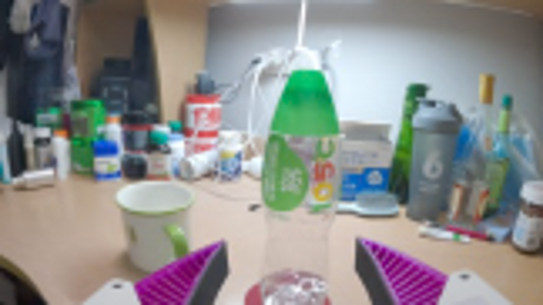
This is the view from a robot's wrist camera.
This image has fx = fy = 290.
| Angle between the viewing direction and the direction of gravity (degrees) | 77 |
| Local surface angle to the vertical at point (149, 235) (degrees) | 6 |
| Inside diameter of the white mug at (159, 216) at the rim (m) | 0.090 |
